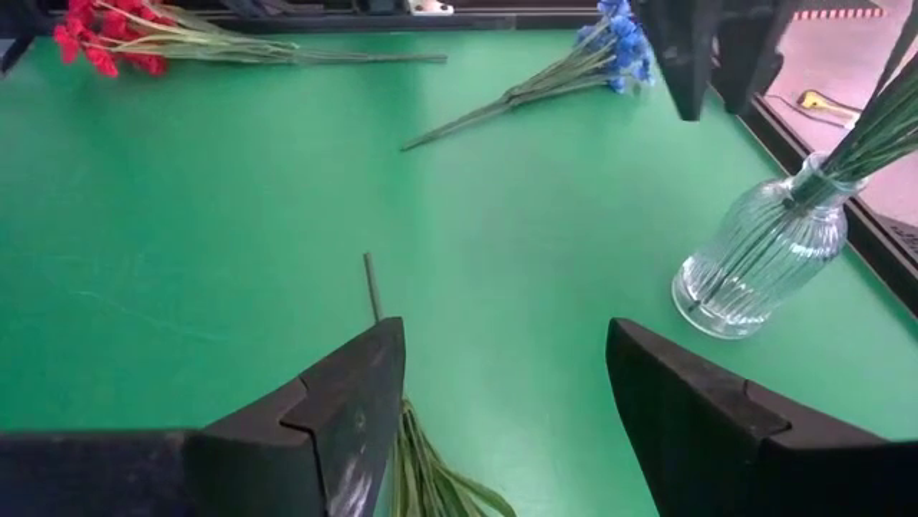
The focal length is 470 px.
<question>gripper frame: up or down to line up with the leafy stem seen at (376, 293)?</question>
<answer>Down.</answer>
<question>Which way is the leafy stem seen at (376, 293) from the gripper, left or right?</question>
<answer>Left.</answer>
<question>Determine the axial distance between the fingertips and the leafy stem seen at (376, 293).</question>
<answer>7.6 inches.</answer>
